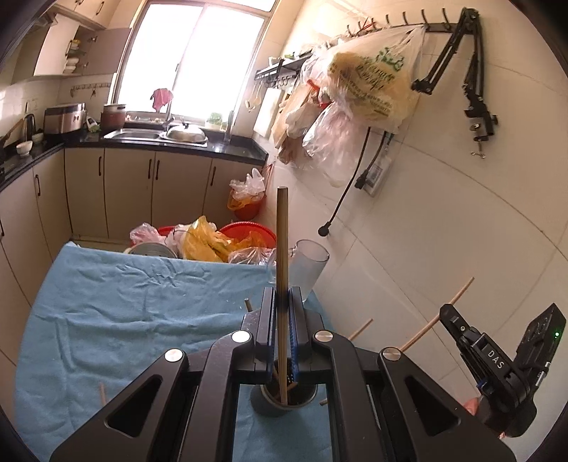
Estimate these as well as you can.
**Say how far the round dark grey cup at (265, 404) is from the blue cloth at (117, 313). (in mm) Roughly is fine.**
roughly 320 millimetres

**The blue cloth at (117, 313) further away than the round dark grey cup at (265, 404)? (Y/N)**
Y

**Of the two, the spot at pixel (328, 169) and the spot at pixel (119, 131), which one is farther back?**
The spot at pixel (119, 131).

**The spot at pixel (222, 184) is how far from the camera (mm)? Roughly is fine.**
That's 1357 millimetres.

**Where along the depth axis is the spot at pixel (145, 129), counting from the camera (mm)? Roughly is fine.**
The depth is 1313 millimetres.

**Of the two, the spot at pixel (220, 60) and the spot at pixel (307, 261), which one is farther back?**
The spot at pixel (220, 60) is deeper.

